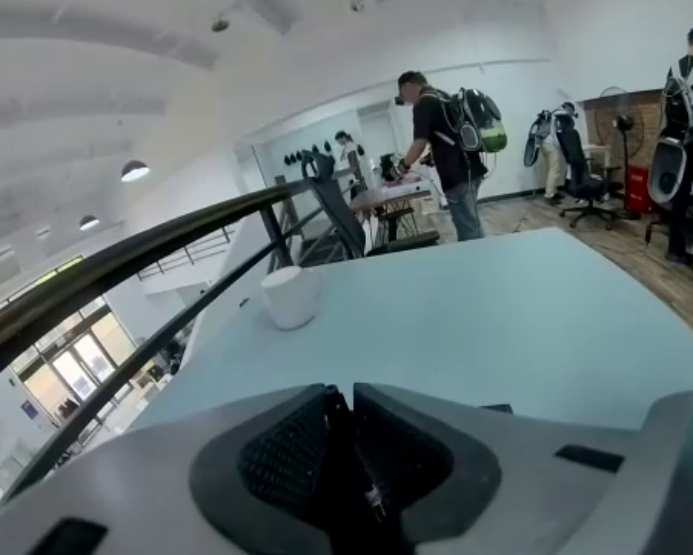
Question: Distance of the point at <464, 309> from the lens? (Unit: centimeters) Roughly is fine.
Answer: 35 cm

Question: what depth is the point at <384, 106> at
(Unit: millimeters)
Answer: 4836 mm

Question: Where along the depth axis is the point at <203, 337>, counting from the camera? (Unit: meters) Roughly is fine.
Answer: 2.08 m

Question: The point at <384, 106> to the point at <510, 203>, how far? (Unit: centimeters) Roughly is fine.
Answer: 378 cm

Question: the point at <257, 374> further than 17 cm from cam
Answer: yes

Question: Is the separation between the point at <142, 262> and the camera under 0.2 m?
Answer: no

